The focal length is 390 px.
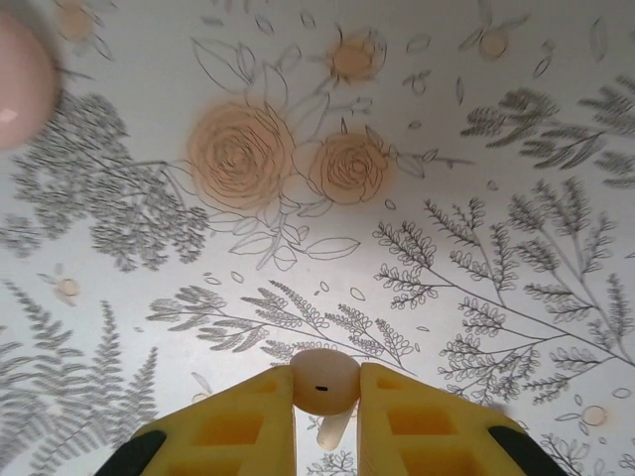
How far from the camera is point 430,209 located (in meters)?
0.14

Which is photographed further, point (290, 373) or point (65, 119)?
point (65, 119)

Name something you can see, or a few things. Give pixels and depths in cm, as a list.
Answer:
- table (476,198): 14.3 cm
- earbud (324,380): 8.5 cm

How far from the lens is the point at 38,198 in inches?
6.08

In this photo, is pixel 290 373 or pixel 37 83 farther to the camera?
pixel 37 83

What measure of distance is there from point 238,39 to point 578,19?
118mm

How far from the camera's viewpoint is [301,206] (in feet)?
0.48

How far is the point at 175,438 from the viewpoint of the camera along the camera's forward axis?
6.1 centimetres

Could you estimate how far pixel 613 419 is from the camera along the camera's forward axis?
0.15m

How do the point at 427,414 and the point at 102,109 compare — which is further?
the point at 102,109

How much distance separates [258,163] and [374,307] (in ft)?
0.23

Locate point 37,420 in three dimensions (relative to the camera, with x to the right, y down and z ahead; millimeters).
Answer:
(-127, 82, 172)

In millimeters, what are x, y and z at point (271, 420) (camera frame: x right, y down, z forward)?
(-8, 32, 67)

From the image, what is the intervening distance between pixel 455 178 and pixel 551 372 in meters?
0.09

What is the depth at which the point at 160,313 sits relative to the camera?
0.522 ft

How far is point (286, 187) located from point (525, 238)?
91 millimetres

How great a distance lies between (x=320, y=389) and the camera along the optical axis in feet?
0.28

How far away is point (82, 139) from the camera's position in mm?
149
